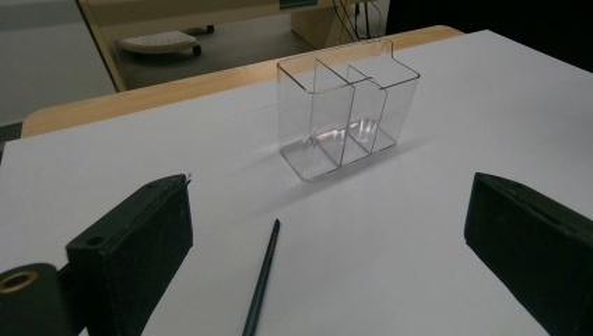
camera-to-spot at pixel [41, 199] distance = 27.9 cm
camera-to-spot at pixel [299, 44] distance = 195.3 cm
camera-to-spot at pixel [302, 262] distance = 24.2 cm
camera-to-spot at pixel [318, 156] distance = 28.6 cm
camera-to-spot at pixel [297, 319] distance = 21.0 cm
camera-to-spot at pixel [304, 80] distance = 28.6 cm
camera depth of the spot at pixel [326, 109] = 24.8 cm
